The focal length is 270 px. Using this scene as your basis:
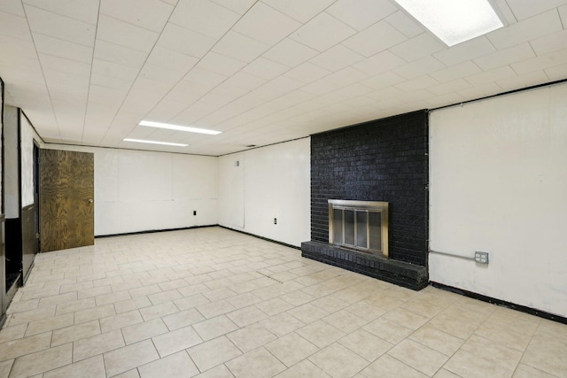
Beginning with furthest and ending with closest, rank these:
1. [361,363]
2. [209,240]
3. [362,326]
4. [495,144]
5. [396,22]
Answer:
[209,240], [495,144], [362,326], [361,363], [396,22]

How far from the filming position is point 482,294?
3.70 meters

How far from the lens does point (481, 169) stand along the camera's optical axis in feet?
12.1

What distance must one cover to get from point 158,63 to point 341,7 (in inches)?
72.0

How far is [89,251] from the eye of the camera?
251 inches

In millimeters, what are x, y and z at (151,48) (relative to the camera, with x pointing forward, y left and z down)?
(2391, 1162, -1235)

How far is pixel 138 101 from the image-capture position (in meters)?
3.85

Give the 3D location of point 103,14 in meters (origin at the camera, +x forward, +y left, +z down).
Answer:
(1.91, 1.27, -1.23)

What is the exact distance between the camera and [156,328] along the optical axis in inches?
116

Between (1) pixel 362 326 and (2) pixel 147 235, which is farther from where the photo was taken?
(2) pixel 147 235

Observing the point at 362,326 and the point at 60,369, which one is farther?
the point at 362,326

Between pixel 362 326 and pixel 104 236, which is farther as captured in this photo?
pixel 104 236

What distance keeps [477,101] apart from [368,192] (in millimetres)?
2079

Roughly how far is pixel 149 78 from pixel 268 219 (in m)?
5.22

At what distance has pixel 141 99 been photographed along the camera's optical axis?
3.77 meters

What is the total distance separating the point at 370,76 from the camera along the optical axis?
9.72 ft

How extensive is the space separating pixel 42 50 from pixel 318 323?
3.80m

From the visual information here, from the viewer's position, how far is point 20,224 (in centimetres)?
416

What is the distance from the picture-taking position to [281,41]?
2262 mm

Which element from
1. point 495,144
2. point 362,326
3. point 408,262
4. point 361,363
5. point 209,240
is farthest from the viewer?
point 209,240

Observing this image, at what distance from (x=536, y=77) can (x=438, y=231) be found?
7.35ft

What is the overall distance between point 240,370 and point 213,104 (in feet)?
10.8

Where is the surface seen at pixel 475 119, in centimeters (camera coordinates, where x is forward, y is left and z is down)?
(375, -264, -95)
